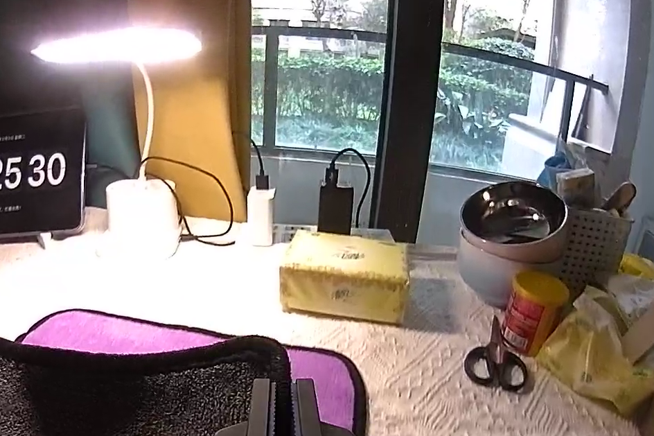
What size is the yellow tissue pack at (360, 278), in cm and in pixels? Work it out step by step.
Physical span ≈ 11.9 cm
Endpoints: (280, 268), (408, 284)
Apparent span = √((408 - 280)² + (284 - 268)²) = 129 px
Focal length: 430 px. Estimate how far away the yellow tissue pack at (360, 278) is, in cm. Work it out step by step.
Distance from the camera = focal length · physical span / apparent span = 430 · 11.9 / 129 = 39.7 cm
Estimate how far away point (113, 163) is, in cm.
55.3
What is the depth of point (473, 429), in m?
0.276
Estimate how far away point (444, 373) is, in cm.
33.4
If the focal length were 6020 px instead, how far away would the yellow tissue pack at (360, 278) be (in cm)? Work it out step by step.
Distance from the camera = focal length · physical span / apparent span = 6020 · 11.9 / 129 = 555.3 cm
